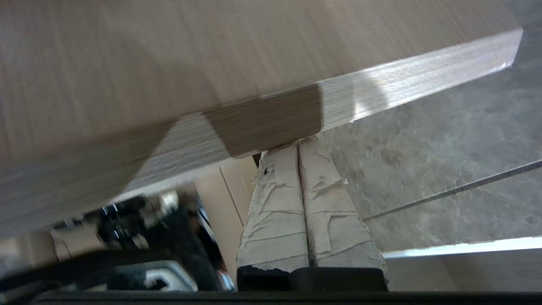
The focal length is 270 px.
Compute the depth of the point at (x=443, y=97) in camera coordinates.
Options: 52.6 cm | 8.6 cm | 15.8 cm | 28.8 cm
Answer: 28.8 cm
